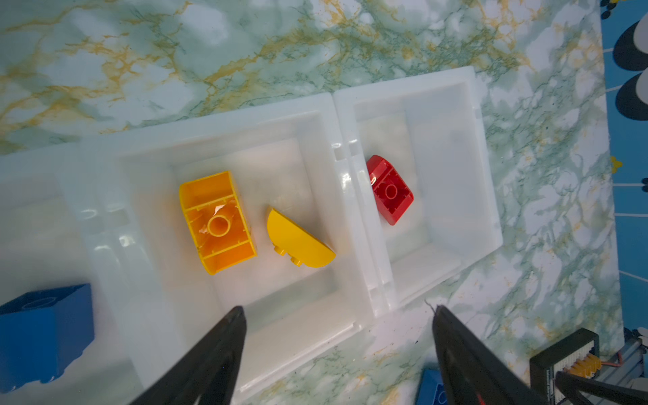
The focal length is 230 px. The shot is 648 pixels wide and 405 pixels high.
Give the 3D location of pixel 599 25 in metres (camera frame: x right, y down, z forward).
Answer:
(0.481, -0.278, 0.415)

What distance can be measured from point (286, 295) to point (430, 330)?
0.597 ft

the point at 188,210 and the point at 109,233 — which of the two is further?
the point at 188,210

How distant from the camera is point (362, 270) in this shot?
14.6 cm

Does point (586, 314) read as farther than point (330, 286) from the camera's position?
Yes

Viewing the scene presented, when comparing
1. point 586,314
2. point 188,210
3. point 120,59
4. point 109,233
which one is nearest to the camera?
point 109,233

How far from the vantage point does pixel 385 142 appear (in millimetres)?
237

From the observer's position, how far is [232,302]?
0.624 ft

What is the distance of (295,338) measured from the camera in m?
0.18

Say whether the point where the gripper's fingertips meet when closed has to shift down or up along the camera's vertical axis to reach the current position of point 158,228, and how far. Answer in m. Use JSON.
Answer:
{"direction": "up", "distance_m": 0.030}

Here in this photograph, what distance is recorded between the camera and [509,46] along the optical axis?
11.89 inches

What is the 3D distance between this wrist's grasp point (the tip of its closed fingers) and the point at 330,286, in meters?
0.13

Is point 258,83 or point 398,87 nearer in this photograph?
point 398,87

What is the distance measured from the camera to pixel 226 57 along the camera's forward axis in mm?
186

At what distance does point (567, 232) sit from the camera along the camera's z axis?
360mm

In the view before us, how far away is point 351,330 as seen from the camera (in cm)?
18.4

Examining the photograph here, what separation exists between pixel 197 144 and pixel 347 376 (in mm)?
247

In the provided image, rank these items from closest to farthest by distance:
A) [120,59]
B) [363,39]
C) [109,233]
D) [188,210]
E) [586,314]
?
[109,233]
[188,210]
[120,59]
[363,39]
[586,314]

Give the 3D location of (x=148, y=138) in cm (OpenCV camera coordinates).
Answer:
(-8.9, -2.1, 10.5)

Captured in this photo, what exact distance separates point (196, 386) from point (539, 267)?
1.437ft

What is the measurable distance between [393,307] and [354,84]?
18.8 centimetres

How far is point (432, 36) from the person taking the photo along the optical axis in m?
0.26

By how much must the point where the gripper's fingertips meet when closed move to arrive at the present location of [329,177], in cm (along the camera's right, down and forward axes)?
(-0.5, -5.7, 5.3)

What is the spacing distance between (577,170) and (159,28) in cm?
56.2

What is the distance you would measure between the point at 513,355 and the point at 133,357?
1.418ft

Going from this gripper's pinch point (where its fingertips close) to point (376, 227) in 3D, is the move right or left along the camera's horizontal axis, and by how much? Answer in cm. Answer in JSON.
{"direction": "right", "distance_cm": 2.5}

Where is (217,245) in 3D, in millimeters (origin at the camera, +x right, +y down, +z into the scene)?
(-79, 35, 148)
